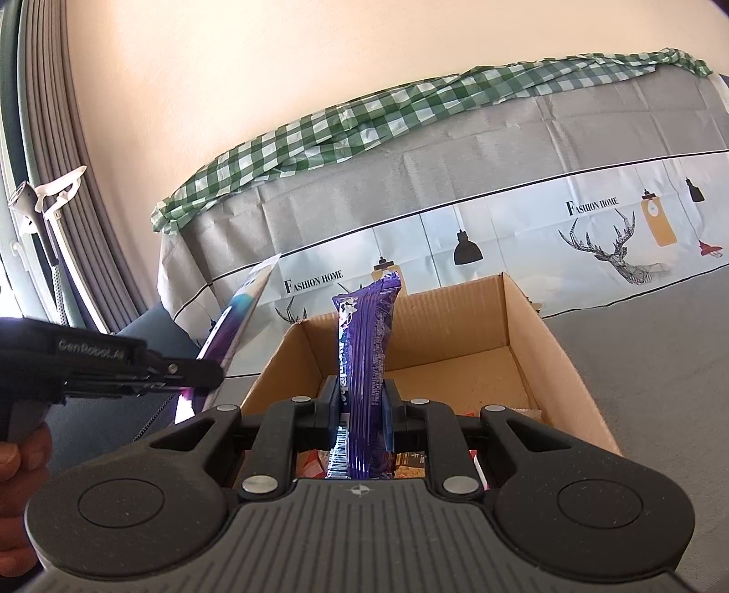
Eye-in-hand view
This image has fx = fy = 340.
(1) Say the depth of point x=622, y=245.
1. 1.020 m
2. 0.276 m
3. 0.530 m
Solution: 3. 0.530 m
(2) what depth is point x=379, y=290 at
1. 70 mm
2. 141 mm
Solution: 2. 141 mm
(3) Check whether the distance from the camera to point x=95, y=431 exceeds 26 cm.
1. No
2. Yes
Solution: 2. Yes
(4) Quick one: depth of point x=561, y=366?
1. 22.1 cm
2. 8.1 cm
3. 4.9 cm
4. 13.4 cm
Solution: 1. 22.1 cm
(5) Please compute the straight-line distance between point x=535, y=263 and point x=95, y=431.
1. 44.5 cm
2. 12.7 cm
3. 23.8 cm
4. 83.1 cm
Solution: 4. 83.1 cm
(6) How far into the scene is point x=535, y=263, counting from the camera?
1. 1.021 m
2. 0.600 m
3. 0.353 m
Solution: 2. 0.600 m
